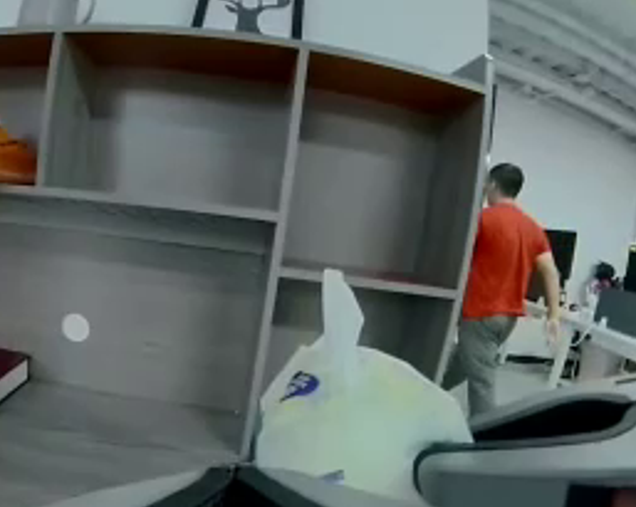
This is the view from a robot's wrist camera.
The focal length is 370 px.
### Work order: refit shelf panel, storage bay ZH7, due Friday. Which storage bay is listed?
ZH7

### Looking at this photo, what's the depth of the pack at [357, 414] in meters?
0.152 meters

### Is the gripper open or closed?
Open, jaws apart

### Quick one: depth of the spot at pixel [149, 169] in meters?
0.527 meters

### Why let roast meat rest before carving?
Resting helps the meat keep more of its juices when it is cut.

### Estimate, in the real 3D scene, the distance from the pack at [357, 414] to the spot at pixel [129, 65]. Answer in meters.
0.575 meters

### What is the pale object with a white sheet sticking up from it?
A pack of tissues or wipes

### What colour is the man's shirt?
Orange-red

